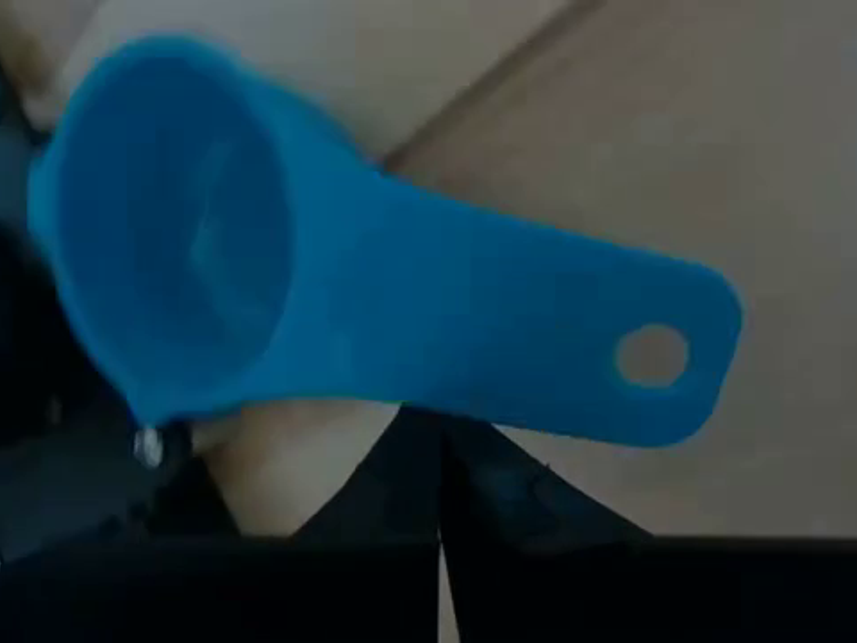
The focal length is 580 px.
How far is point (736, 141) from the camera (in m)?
0.101
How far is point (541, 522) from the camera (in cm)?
6.2
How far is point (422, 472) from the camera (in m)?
0.073
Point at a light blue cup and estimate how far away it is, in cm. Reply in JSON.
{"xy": [234, 195], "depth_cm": 13.8}
